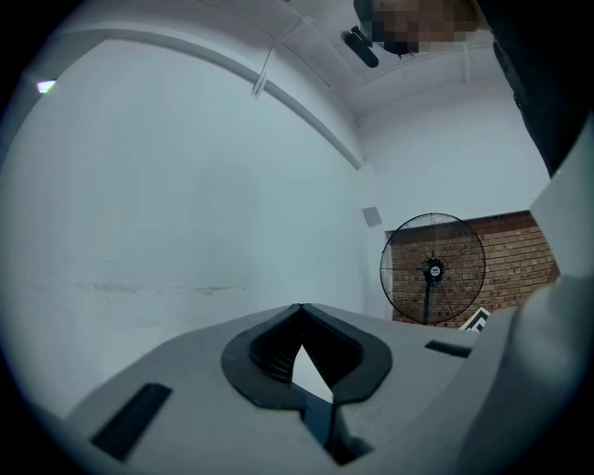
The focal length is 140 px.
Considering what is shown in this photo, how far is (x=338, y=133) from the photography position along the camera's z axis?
1.059 meters

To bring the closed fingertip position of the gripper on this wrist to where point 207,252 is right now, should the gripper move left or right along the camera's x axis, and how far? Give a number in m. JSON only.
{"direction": "left", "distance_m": 0.300}

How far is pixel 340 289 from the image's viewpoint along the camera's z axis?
2.969ft

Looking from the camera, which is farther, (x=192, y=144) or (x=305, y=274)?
(x=305, y=274)

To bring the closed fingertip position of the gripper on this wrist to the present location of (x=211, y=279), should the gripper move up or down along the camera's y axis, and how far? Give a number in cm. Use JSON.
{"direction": "down", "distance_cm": 8.3}

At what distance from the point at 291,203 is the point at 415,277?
4.703 feet

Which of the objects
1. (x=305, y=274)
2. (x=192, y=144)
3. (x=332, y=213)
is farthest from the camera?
(x=332, y=213)

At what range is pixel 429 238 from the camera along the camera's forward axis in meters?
1.085

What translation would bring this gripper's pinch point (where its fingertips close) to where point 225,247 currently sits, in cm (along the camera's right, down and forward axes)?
(-25.6, -2.0, 33.6)

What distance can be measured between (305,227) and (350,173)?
0.914 m

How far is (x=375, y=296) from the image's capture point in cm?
127.0

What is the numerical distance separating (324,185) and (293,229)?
17.19 inches

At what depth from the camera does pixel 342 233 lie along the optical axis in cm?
100.4

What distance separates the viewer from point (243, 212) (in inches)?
19.71

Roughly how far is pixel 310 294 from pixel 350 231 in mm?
631

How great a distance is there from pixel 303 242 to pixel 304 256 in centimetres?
7.1

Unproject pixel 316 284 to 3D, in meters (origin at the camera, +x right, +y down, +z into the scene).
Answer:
(0.099, 0.258, 0.746)

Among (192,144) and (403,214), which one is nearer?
(192,144)

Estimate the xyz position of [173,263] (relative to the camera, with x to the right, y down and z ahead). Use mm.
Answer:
(-369, 78, 327)

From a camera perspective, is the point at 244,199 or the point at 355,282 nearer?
the point at 244,199

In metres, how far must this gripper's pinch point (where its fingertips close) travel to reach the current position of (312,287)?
0.646

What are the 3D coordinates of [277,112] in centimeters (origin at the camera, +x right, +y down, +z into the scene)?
(-12.4, -74.1, 66.6)

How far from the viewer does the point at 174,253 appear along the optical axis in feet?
1.095

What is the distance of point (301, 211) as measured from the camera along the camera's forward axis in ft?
2.349

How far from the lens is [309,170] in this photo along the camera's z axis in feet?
2.641

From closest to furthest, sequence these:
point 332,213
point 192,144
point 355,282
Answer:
point 192,144 < point 332,213 < point 355,282

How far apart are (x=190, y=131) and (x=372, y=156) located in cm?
176.3
